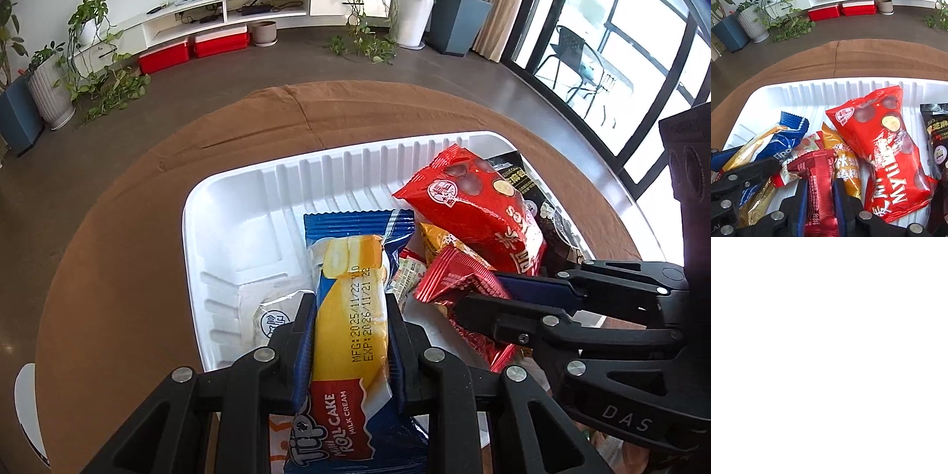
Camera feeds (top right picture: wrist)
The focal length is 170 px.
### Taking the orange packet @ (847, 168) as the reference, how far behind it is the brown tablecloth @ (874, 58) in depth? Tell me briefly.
Depth difference is 13 centimetres.

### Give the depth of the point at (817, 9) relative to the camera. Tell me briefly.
Around 162 centimetres.

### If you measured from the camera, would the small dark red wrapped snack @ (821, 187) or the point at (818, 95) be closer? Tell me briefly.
The small dark red wrapped snack @ (821, 187) is the nearer one.

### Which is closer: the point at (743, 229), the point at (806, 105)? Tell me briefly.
It looks like the point at (743, 229) is nearer.

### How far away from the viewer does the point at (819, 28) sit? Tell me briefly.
Estimated at 160 centimetres.

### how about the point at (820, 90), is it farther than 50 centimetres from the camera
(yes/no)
no

